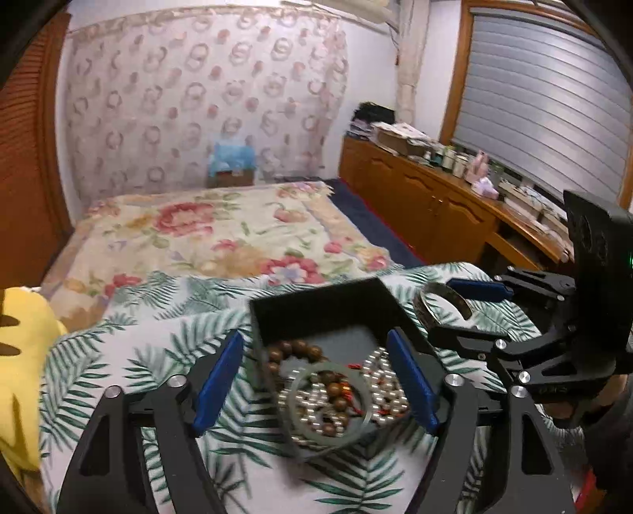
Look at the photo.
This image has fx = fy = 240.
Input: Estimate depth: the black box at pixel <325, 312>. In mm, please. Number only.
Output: 226
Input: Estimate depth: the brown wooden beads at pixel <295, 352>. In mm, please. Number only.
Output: 211
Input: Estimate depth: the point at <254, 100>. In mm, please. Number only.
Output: 1492
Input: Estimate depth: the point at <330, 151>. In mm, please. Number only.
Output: 2036
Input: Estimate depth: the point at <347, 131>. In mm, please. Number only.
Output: 1965
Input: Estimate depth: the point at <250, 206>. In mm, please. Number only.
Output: 1060
